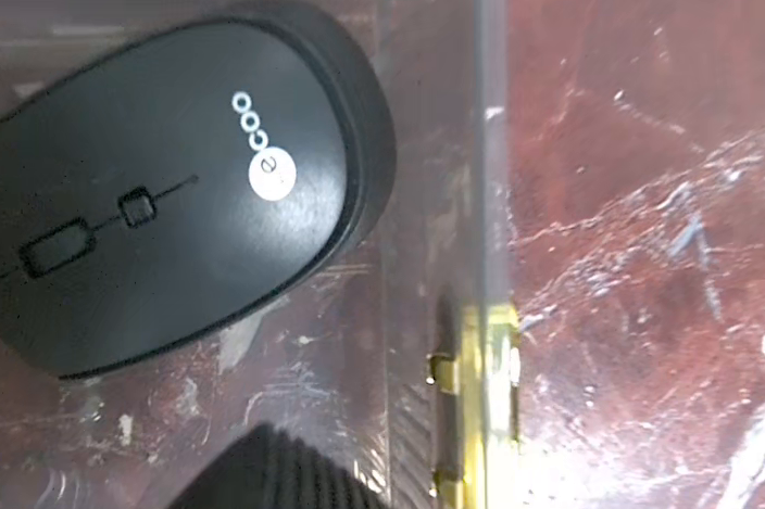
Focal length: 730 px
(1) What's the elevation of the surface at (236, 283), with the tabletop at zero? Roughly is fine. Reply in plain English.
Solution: Relative to the tabletop, the height of the surface at (236, 283) is 4 centimeters.
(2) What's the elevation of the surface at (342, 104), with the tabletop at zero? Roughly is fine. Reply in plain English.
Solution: The surface at (342, 104) is 4 centimeters above the tabletop.
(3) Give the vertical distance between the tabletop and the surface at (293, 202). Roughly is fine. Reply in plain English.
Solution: Relative to the tabletop, the height of the surface at (293, 202) is 4 centimeters.
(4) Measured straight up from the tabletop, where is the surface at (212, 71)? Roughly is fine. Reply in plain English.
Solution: The surface at (212, 71) is 4 centimeters above the tabletop.
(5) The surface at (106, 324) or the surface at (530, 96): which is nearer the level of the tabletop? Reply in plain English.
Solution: Of the surface at (106, 324) and the surface at (530, 96), the surface at (530, 96) is lower.
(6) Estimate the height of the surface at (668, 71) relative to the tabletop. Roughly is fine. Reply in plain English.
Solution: Measured up from the tabletop, the surface at (668, 71) is at 0 centimeters.
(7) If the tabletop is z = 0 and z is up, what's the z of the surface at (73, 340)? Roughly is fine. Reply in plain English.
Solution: Relative to the tabletop, the height of the surface at (73, 340) is 4 centimeters.
